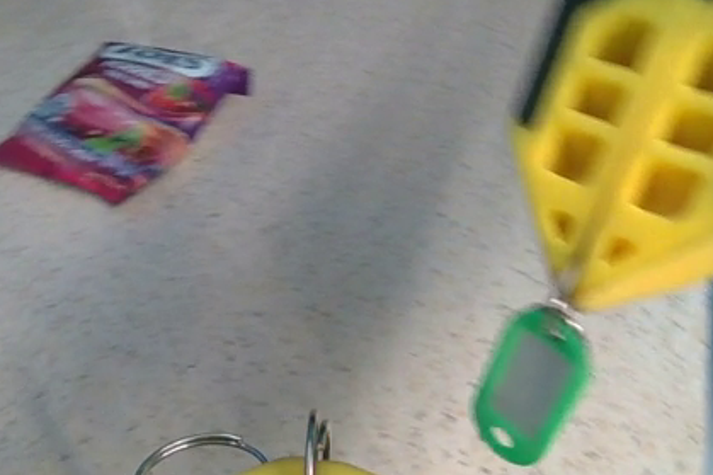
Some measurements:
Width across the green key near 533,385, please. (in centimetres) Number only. 2.0
